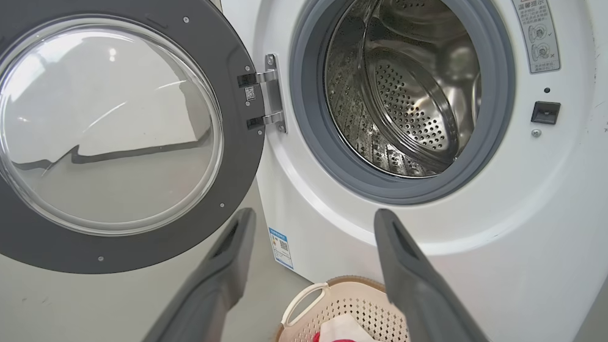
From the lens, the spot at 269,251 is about 86 centimeters away.
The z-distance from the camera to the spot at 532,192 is 33 centimeters.
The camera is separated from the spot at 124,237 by 46 centimeters.
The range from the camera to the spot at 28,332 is 67 centimeters.
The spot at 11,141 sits 36 centimeters from the camera.
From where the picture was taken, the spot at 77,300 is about 77 centimeters away.
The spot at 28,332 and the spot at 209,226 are 60 centimeters apart.
